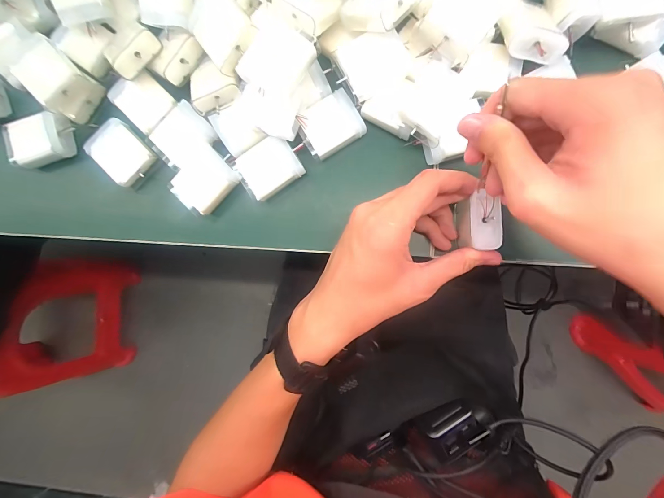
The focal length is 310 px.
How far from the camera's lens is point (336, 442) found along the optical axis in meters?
0.36

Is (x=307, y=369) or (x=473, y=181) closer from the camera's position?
(x=473, y=181)

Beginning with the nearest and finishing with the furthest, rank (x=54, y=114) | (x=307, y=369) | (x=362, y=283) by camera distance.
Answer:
1. (x=362, y=283)
2. (x=307, y=369)
3. (x=54, y=114)

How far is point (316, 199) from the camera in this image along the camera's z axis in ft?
0.95

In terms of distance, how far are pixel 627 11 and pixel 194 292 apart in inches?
52.78

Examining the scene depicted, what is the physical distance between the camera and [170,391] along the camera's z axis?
4.392 feet

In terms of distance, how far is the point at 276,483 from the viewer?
301 mm

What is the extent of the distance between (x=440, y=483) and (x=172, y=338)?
118.4 cm

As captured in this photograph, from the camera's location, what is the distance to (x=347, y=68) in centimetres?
25.0

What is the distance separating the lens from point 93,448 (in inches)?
54.07

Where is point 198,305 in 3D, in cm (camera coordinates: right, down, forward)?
(-55.0, 23.3, 130.3)

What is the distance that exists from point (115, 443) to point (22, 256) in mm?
1207

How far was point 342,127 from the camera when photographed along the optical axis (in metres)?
0.26

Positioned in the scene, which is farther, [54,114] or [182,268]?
[182,268]

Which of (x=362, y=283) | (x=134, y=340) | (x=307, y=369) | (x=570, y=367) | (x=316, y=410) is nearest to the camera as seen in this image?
(x=362, y=283)

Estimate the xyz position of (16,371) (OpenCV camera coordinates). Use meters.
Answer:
(-0.765, 0.297, 0.763)

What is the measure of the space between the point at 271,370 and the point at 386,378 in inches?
7.45

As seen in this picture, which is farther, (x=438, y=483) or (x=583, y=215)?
(x=438, y=483)

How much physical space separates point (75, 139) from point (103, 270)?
710mm

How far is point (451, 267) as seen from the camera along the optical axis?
0.766ft

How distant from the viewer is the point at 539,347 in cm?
95.7

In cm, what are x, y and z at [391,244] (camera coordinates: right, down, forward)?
(3.8, -0.3, 20.0)
